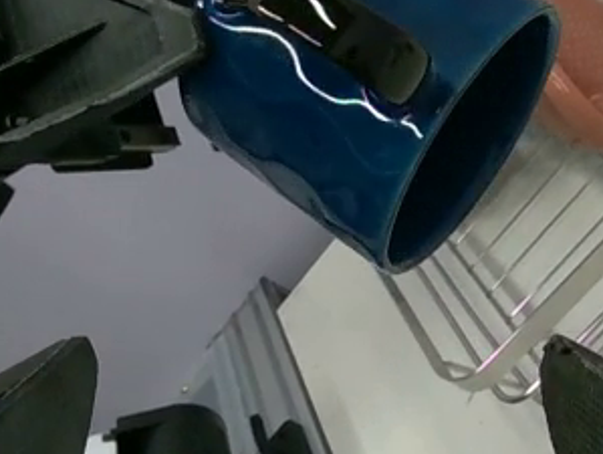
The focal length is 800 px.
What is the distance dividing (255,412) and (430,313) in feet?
0.65

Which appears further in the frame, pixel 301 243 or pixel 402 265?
pixel 301 243

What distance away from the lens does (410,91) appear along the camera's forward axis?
0.624 feet

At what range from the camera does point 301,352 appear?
2.236 ft

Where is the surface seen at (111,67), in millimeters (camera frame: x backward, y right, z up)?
(-237, -56, 47)

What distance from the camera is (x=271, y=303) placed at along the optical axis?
758mm

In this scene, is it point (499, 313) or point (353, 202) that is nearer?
point (353, 202)

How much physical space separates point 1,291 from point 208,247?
19.4cm

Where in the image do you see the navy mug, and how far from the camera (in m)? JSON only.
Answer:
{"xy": [366, 83], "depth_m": 0.196}

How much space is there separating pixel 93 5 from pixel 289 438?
17.23 inches

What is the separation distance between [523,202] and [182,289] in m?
0.36

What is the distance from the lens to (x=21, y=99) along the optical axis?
0.25 meters

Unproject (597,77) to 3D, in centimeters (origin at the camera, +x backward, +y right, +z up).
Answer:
(-43.2, 16.2, 8.2)

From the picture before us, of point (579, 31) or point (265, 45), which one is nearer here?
point (265, 45)

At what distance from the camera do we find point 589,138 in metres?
0.42

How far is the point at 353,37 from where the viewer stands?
19.6 cm

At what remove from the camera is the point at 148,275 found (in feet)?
2.50

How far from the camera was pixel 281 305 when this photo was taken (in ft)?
2.51
